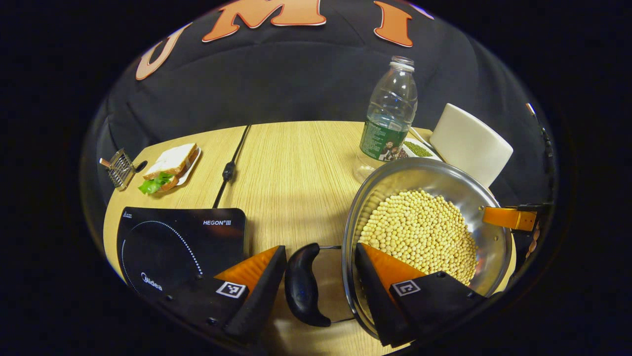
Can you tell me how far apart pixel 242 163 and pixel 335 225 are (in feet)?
0.69

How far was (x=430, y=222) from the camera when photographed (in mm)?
167

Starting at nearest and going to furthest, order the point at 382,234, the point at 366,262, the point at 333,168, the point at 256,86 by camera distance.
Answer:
the point at 366,262, the point at 382,234, the point at 333,168, the point at 256,86

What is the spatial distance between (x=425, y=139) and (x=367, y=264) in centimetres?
47.1

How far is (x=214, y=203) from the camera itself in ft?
0.61

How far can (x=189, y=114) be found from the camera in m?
0.35

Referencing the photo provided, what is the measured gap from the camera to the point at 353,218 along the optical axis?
0.12 meters

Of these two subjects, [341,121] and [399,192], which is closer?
[399,192]

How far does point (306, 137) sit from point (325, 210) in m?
0.21

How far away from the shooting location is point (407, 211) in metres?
0.18

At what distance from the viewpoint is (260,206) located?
0.21 meters

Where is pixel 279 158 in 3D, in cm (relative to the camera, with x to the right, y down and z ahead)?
(-6.8, -4.3, 29.2)

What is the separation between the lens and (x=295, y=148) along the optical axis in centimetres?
31.9

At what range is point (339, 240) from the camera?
7.05 inches

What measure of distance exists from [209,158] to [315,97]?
347 millimetres

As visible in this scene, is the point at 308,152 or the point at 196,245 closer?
the point at 196,245

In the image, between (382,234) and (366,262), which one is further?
(382,234)

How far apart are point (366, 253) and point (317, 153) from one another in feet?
0.78

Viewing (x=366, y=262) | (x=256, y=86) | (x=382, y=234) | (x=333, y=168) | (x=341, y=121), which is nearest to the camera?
(x=366, y=262)

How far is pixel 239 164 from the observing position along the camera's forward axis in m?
0.27

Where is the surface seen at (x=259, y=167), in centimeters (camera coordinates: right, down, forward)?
(-9.9, -2.2, 27.1)

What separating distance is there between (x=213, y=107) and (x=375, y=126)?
0.47m

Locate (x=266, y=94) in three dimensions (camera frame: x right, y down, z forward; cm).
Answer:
(-13.9, -27.2, 37.6)
